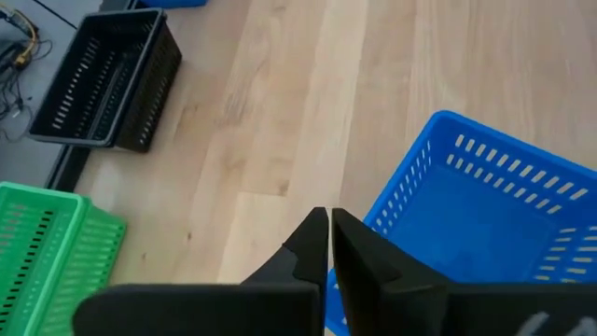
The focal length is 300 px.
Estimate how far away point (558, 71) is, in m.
0.237
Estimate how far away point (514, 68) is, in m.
0.248
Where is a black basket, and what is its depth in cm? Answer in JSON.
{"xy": [106, 96], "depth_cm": 35.9}
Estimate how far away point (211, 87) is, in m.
0.334
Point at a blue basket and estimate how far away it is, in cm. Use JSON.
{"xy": [483, 208], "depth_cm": 21.9}
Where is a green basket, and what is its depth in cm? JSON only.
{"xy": [42, 300], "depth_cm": 22.5}
